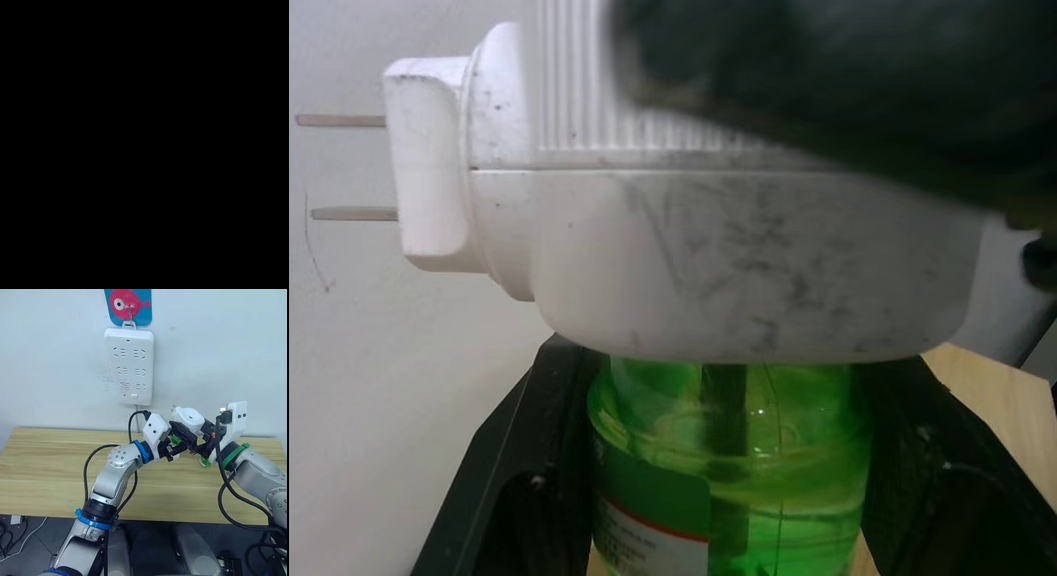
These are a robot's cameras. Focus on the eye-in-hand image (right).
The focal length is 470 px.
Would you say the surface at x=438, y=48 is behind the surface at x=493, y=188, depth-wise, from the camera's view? Yes
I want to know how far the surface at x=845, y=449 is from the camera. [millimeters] Roughly 65 mm
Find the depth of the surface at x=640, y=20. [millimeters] Roughly 51 mm
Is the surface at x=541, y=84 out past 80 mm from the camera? No
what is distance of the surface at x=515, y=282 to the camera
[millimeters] Roughly 62 mm
